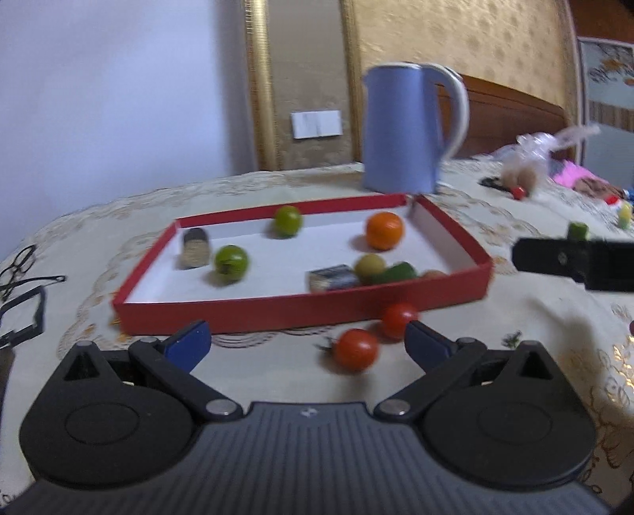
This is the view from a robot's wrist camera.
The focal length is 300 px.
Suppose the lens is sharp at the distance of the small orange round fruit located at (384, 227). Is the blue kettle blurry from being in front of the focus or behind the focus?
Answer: behind the focus
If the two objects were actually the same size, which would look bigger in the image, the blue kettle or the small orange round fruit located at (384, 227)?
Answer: the small orange round fruit
